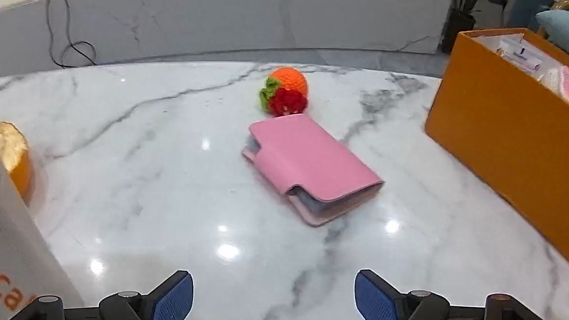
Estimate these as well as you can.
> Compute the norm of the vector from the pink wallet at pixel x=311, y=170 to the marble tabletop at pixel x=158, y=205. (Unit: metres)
0.113 metres
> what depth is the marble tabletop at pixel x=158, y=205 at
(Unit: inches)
9.9 inches
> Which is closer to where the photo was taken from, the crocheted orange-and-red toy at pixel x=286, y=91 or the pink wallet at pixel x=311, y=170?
the pink wallet
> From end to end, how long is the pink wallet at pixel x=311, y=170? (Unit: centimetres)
10.2 centimetres
